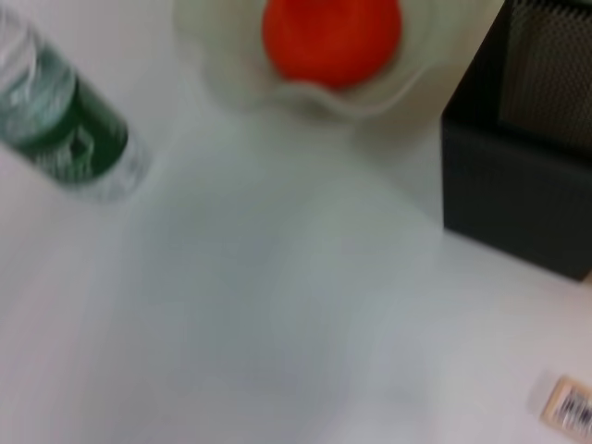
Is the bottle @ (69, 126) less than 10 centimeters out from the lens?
Nope
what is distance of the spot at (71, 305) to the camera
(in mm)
351 millimeters
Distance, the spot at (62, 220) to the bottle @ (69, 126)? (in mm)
101 millimeters
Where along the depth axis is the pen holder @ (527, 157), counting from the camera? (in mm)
201 millimeters
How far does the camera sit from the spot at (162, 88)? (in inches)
16.2 inches
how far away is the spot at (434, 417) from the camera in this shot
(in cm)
27.1 centimeters
